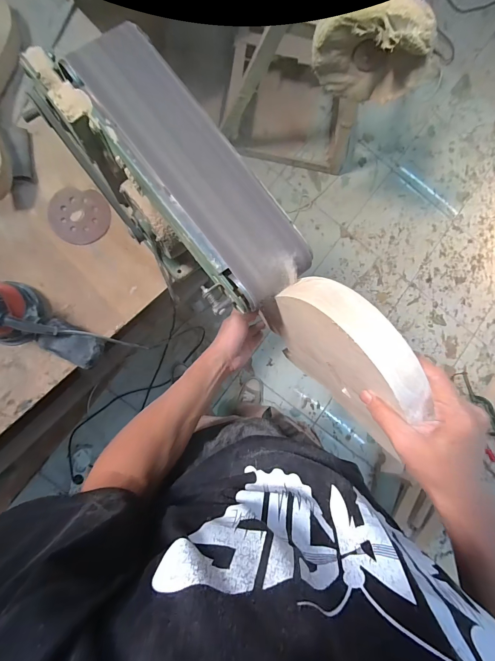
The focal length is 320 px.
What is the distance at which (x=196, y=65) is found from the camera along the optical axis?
1437mm

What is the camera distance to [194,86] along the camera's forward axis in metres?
1.49

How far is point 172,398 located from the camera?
0.43 m

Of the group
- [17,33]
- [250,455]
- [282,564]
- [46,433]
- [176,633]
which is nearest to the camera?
[176,633]

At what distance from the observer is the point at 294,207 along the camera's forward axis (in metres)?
1.47

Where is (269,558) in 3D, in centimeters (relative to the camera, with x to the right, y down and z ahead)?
(1.4, 14.7, 20.6)

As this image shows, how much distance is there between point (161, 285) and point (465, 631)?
0.62 m

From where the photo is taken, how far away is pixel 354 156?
1467 mm

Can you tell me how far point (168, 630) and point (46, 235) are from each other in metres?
0.70

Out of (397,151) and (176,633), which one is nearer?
(176,633)

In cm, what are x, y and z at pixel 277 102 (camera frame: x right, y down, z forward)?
(13.7, -104.2, 146.1)

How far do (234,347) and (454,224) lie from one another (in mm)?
1501

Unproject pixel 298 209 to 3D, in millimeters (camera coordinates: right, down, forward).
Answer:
(231, -547, 1446)

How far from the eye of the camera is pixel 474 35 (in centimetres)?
162.0

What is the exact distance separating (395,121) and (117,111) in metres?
1.58

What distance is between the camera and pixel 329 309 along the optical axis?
31.1 centimetres

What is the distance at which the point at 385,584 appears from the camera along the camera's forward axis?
0.699 ft

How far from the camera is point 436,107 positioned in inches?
60.76

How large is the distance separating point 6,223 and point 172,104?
1.483ft

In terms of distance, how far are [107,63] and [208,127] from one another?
147 mm

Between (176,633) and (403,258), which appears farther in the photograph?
(403,258)

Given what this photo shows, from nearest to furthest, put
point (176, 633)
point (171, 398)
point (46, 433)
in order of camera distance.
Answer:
1. point (176, 633)
2. point (171, 398)
3. point (46, 433)

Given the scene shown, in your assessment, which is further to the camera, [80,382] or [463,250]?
[463,250]
